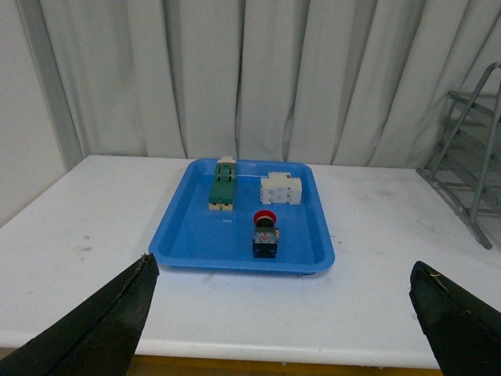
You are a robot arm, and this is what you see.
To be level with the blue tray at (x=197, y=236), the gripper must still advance 13.2 in.
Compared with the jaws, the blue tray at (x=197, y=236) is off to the left.
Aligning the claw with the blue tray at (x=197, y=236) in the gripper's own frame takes 3.8 in left and 10.0 in down.
